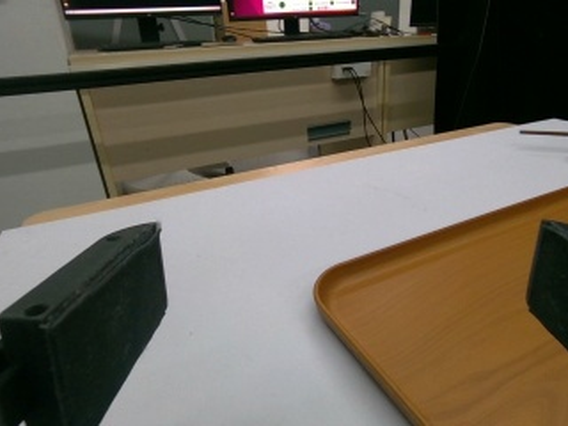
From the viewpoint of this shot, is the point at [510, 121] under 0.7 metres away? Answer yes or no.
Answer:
No
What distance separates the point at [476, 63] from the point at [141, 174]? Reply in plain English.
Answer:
~1.25 metres
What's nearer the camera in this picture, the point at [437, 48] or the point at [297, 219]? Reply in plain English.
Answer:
The closer one is the point at [297, 219].
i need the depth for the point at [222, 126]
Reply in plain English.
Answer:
1.44 metres.
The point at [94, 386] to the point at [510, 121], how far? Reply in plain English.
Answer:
1.51 metres
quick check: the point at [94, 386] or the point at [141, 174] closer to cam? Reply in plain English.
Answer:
That would be the point at [94, 386].
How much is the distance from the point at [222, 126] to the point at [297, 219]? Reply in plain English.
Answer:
The distance is about 1.16 metres.
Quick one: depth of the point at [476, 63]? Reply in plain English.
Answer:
Approximately 1.30 metres.
